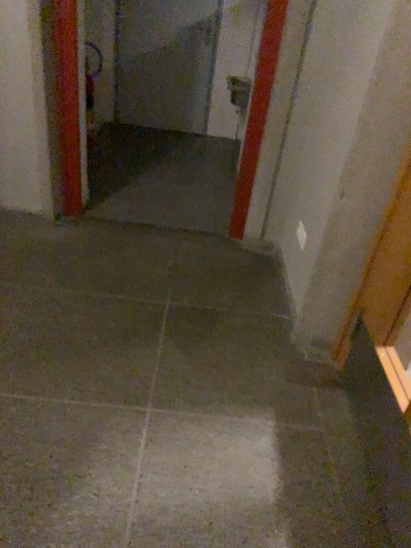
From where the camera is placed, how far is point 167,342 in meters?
2.03

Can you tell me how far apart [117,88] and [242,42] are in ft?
4.36

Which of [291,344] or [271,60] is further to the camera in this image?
[271,60]

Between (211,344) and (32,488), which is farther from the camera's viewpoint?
(211,344)

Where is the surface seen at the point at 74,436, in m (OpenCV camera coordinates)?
(-0.45, 0.58, 1.57)

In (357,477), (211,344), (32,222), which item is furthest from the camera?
(32,222)

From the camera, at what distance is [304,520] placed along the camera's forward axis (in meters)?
1.42

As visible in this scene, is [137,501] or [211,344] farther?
[211,344]

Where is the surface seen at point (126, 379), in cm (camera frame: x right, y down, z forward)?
(-32, 45, 182)

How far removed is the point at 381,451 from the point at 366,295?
0.58 meters

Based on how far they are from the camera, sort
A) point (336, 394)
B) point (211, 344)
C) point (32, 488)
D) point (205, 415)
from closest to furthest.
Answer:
point (32, 488), point (205, 415), point (336, 394), point (211, 344)

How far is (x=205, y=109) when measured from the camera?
4754mm

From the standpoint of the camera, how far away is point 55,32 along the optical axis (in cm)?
235

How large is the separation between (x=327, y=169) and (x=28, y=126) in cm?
166

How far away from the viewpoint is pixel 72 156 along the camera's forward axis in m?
2.73

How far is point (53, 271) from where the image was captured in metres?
2.40

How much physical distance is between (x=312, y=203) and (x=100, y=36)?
2.90 meters

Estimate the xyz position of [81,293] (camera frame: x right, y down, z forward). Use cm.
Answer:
(-62, 13, 227)

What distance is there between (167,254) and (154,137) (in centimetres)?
227

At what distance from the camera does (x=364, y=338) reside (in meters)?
1.78

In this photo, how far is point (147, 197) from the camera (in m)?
3.34

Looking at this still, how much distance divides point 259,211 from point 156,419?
4.94 feet

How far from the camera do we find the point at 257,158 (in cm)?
256
